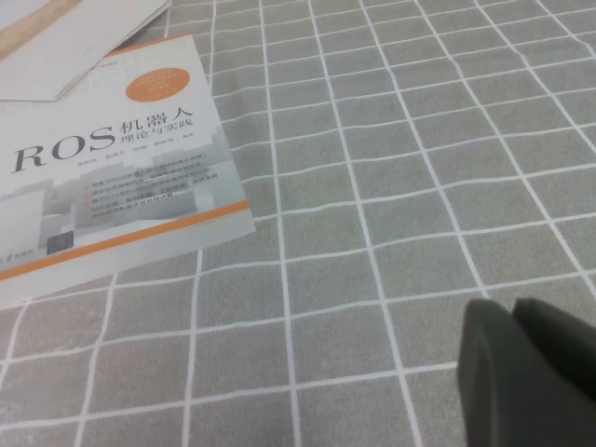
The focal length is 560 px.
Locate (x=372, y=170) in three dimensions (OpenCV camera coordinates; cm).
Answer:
(5.0, -3.6, 33.9)

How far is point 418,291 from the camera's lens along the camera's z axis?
26.9cm

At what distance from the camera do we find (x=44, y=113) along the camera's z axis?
42.7cm

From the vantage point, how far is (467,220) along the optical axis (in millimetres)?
297

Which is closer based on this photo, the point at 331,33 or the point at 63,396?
the point at 63,396

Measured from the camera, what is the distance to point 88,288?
0.308 meters

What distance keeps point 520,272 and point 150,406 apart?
0.589 ft

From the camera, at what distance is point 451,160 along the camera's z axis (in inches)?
13.16

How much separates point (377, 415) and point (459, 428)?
0.031 m

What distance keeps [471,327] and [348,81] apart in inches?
13.43

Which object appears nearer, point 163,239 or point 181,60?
point 163,239

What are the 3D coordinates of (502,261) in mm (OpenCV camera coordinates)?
(102, 15, 273)

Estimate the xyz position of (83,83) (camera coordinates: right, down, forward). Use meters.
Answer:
(-0.165, -0.117, 0.452)

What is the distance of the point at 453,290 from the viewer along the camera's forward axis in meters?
0.266

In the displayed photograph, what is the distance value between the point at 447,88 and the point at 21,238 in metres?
0.289

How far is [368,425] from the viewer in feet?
0.736

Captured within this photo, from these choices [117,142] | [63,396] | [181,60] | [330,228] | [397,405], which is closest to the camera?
[397,405]

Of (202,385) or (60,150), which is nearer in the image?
(202,385)

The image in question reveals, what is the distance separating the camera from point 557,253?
270 mm

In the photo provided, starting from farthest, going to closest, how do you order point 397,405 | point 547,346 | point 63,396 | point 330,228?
point 330,228, point 63,396, point 397,405, point 547,346

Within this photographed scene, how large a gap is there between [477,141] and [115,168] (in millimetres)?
226

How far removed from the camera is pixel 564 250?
27.1 cm

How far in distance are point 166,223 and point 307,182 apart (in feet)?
0.288
